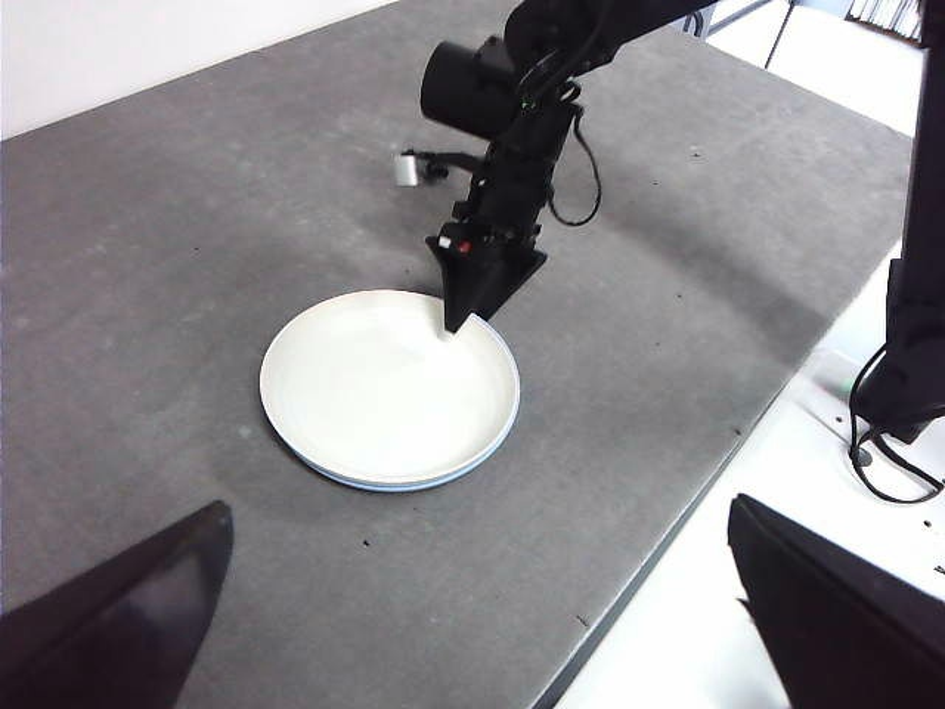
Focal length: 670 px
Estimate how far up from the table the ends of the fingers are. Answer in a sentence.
The tool tip's height over the table is 34.7 centimeters.
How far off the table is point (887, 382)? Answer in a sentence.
Measured up from the table, point (887, 382) is at 5.4 centimeters.
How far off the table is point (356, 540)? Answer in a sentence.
Relative to the table, the height of point (356, 540) is 0.0 centimeters.
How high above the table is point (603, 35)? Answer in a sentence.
Relative to the table, the height of point (603, 35) is 25.9 centimeters.
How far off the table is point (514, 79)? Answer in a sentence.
Relative to the table, the height of point (514, 79) is 21.9 centimeters.
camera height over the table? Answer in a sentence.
The lens's height over the table is 46.0 centimeters.
